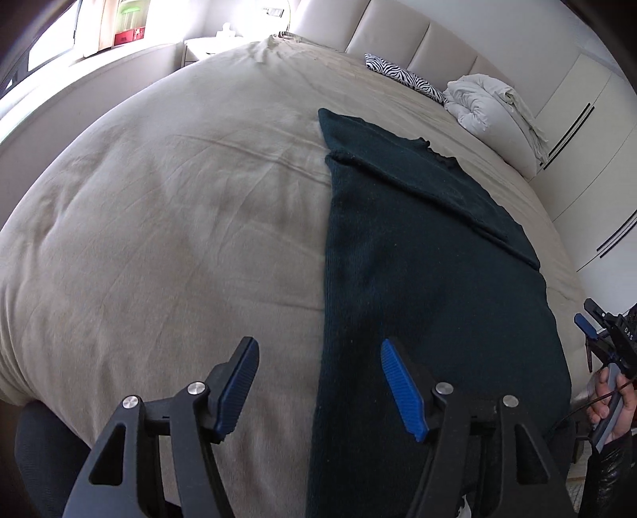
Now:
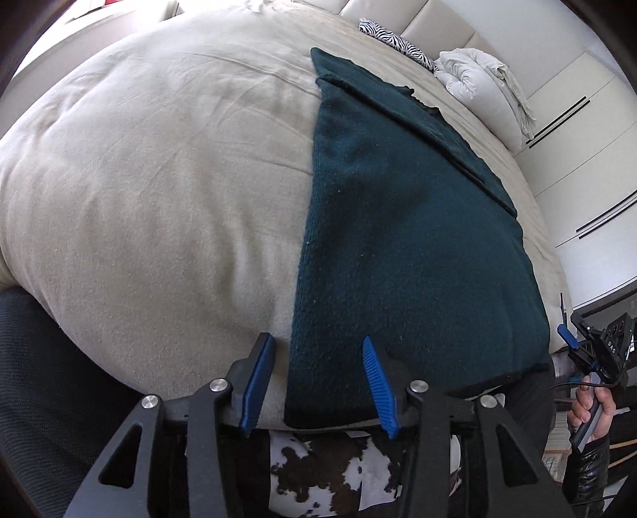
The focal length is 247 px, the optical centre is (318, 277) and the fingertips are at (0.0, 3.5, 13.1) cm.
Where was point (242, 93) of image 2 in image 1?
[242, 200]
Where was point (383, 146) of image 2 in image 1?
[402, 244]
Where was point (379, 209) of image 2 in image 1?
[397, 334]
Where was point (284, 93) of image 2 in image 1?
[289, 190]
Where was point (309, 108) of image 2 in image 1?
[319, 208]
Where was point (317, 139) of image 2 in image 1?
[329, 257]
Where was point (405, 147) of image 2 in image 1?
[425, 232]
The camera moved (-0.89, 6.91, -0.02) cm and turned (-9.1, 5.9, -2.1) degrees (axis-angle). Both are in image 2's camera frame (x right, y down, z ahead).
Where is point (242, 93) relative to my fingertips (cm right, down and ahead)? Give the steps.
Match in image 1: (242, 200)
Lens distortion: too large to triangulate
Estimated depth ≈ 16.6 cm
Right of the camera ≈ -6.7 cm
Down from the camera ≈ -16.3 cm
From the fingertips = (right, down, depth) - fingertips = (-6.7, -16.3, 16.6) - (0.0, 3.5, 13.1) = (-6.7, -19.8, 3.5) cm
Between the fingers? no
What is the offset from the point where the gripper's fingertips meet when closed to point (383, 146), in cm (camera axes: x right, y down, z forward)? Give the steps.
Match in image 1: (402, 244)
Lens distortion: too large to triangulate
Estimated depth ≈ 21.7 cm
Right of the camera ≈ 6.6 cm
Down from the camera ≈ -13.1 cm
From the fingertips = (right, down, depth) - fingertips = (6.6, -13.1, 21.7) - (0.0, 3.5, 13.1) = (6.6, -16.6, 8.6) cm
Between the fingers? no
